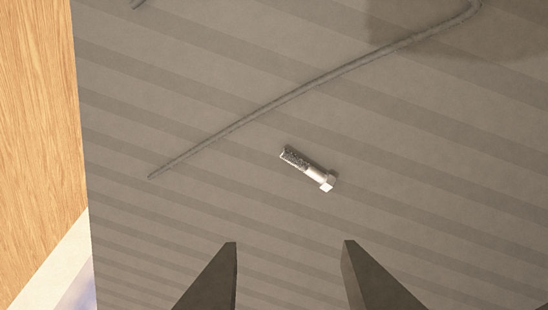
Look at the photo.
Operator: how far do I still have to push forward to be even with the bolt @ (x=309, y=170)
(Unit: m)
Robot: That'd be 0.213 m.
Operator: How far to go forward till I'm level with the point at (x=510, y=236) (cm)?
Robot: 18.6 cm from the fingertips.
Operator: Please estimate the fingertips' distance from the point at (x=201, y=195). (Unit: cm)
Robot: The gap is 33.0 cm.
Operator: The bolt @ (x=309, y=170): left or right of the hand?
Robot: The bolt @ (x=309, y=170)? right.
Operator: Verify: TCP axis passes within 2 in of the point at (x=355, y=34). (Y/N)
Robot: N
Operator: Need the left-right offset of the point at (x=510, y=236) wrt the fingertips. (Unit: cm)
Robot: Close to 26.9 cm right.
